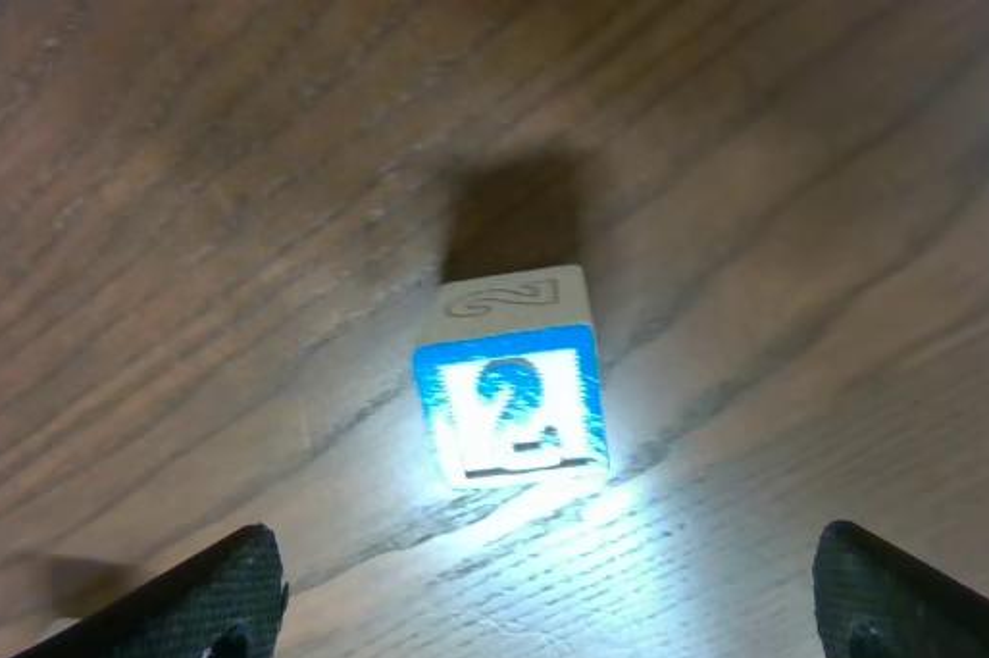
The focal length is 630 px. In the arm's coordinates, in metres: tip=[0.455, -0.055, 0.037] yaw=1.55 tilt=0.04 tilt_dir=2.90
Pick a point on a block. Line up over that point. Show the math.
Block: at (503, 362)
Spot straight below the gripper: (537, 419)
Offset right in the picture ~ -0.006 m
Offset up in the picture ~ 0.028 m
Picture right, in the arm's axes = (cos(yaw), sin(yaw)) = (cos(1.55), sin(1.55)) = (0.021, 1.000)
Picture up, in the arm's axes = (-sin(yaw), cos(yaw)) = (-1.000, 0.021)
Move = offset right * picture right + offset up * picture up = -0.006 * (0.021, 1.000) + 0.028 * (-1.000, 0.021) = (-0.028, -0.005) m
Target = tip + move = (0.455, -0.055) + (-0.028, -0.005) = (0.427, -0.060) m
Length of the move = sqrt((-0.028)**2 + (-0.005)**2) = 0.028 m
Lined up before moving (within 0.02 m)? 0.028 >= 0.02, so no
